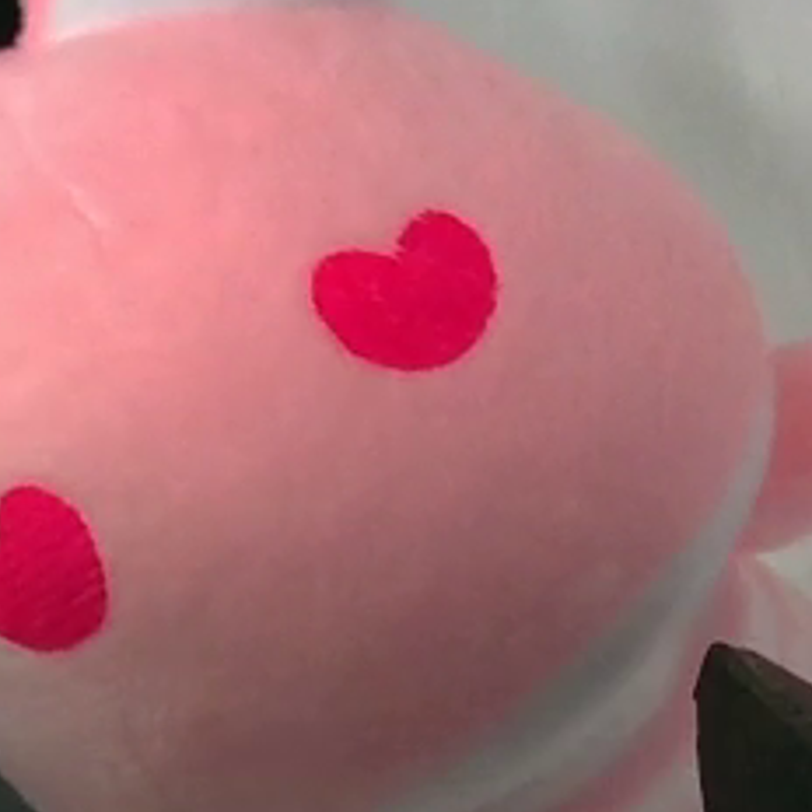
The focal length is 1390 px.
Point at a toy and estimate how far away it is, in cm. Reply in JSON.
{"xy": [309, 428], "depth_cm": 12.0}
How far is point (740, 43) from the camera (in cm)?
32.6
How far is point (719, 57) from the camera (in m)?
0.329
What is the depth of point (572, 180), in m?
0.130
